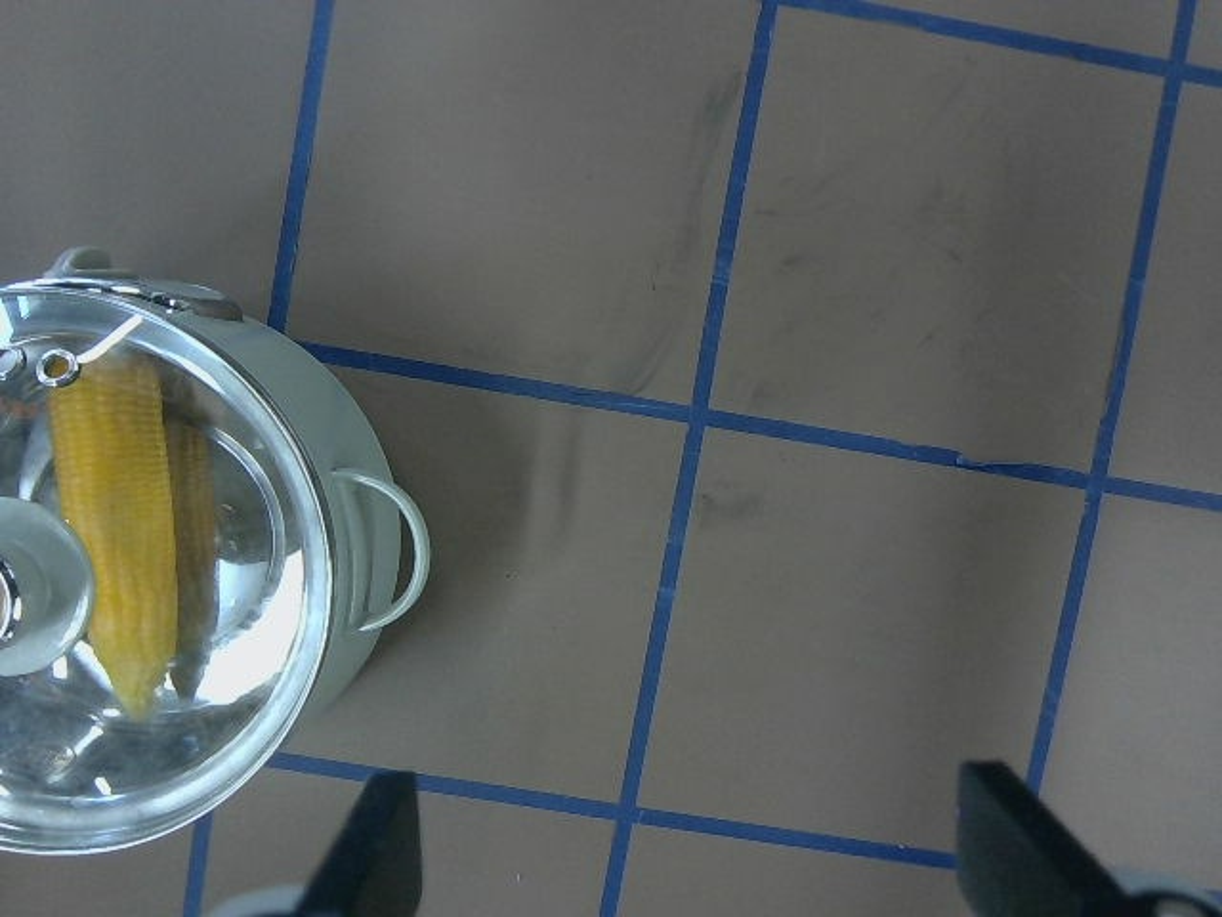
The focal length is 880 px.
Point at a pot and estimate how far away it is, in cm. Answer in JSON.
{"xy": [201, 505], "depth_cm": 44.0}
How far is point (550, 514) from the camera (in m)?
0.510
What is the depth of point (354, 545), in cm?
39.7
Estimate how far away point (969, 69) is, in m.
0.496
